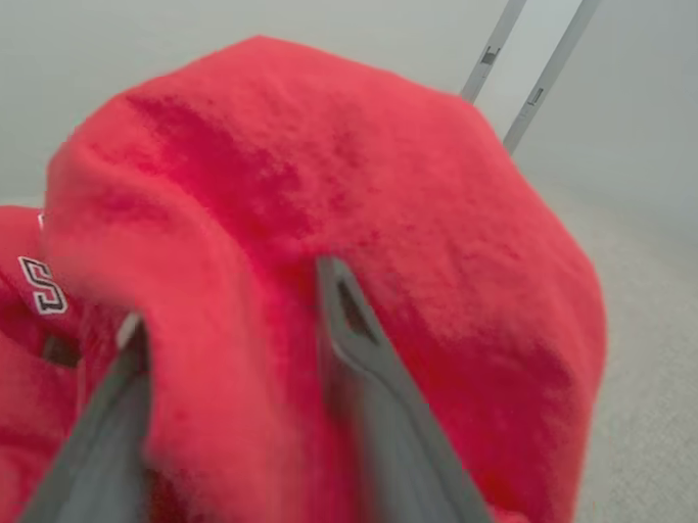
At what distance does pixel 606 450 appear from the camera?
27.1 centimetres

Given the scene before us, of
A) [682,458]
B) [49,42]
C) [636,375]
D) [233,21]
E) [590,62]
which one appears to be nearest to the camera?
[682,458]

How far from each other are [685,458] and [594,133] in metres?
0.942

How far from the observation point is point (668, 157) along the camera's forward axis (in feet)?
3.291

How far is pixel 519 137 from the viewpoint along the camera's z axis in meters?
1.217

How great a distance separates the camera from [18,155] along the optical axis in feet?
1.742

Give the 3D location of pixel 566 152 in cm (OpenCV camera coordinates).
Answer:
(45.5, -23.3, 114.6)

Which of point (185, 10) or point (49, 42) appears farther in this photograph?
point (185, 10)

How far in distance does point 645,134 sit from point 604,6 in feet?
0.875

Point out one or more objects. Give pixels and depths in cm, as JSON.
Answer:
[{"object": "seat", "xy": [684, 411], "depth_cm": 33.3}]

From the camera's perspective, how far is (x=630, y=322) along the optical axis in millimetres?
418

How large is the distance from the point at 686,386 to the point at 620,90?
2.829 feet

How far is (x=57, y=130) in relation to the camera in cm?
54.7

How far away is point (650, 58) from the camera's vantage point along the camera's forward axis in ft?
3.287

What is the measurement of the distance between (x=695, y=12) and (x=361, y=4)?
58.9 centimetres

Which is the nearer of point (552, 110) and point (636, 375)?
point (636, 375)

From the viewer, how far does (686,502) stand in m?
0.264

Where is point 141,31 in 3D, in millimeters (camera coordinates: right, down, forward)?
(-246, -276, 554)
